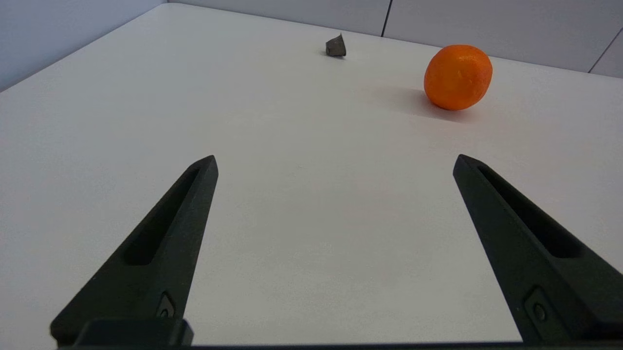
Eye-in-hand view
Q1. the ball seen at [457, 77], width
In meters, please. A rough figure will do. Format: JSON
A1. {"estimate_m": 0.07}

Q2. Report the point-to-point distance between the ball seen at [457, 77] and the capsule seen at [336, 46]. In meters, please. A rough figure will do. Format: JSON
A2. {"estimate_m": 0.20}

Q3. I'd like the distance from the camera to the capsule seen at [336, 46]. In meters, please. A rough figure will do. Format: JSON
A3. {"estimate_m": 0.47}

